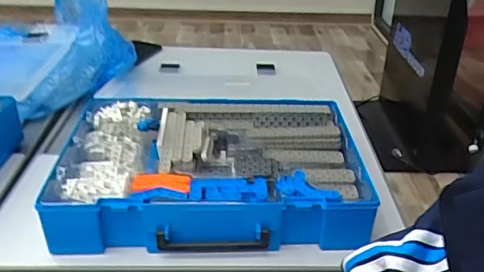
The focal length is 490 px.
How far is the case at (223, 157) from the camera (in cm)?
62.7
